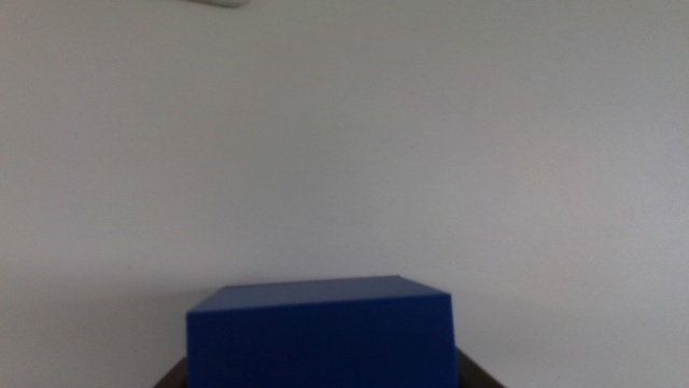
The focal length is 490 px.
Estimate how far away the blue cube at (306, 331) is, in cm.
9.2
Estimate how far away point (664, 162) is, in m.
0.14
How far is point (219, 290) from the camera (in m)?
0.13
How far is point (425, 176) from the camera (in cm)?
14.0
